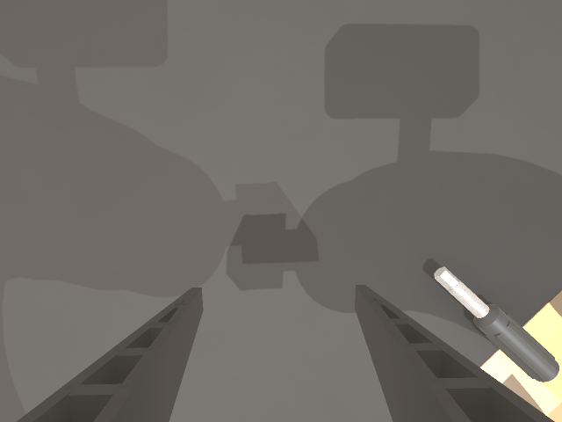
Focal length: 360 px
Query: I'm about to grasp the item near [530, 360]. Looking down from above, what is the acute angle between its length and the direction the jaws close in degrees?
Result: 43°
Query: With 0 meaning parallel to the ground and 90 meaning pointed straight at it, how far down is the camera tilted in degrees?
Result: 85°
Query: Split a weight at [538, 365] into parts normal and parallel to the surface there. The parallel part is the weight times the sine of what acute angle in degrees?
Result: 8°
